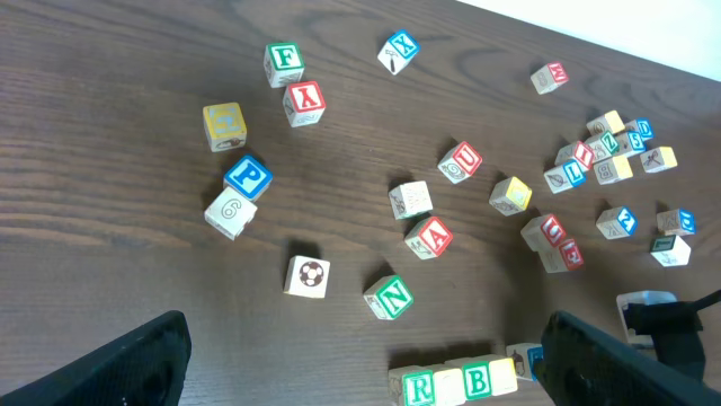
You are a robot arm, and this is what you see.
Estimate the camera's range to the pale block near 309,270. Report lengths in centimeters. About 30.5 cm
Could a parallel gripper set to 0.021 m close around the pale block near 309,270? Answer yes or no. No
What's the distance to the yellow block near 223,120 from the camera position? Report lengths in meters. About 0.311 m
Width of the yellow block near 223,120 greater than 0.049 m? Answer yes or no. No
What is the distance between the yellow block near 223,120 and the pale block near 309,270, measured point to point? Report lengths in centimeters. About 14.7 cm
